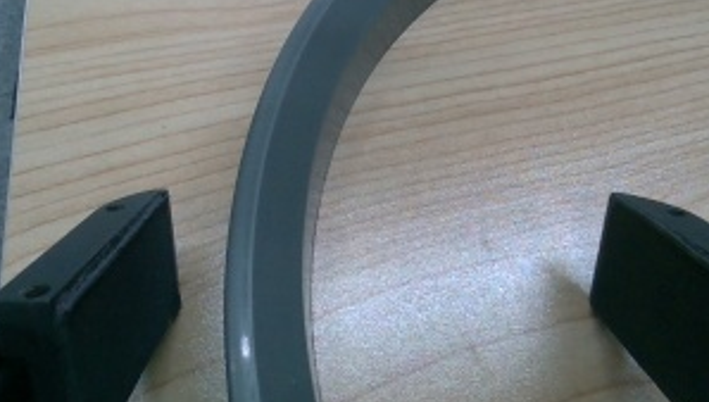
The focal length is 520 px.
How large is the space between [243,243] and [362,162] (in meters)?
0.043

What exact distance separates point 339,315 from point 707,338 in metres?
0.060

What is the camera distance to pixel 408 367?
3.87 inches

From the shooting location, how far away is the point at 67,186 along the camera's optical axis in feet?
0.371

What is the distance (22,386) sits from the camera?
0.061m

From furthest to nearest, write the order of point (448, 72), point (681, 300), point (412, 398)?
point (448, 72)
point (412, 398)
point (681, 300)

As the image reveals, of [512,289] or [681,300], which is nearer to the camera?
[681,300]

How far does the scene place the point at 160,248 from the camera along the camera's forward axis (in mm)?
84

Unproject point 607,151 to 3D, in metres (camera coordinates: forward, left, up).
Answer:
(0.121, -0.059, 0.012)

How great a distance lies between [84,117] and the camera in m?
0.121

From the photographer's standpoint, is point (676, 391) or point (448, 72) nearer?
point (676, 391)

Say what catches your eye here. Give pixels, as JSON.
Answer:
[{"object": "smooth grey ring", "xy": [277, 274]}]

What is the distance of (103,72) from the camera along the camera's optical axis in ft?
0.420

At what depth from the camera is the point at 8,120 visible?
860mm

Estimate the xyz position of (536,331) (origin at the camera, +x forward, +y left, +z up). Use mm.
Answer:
(102, -36, -26)

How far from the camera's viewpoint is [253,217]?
0.275 feet

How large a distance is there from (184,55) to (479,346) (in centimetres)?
9.9

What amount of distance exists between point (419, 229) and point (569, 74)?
59 mm
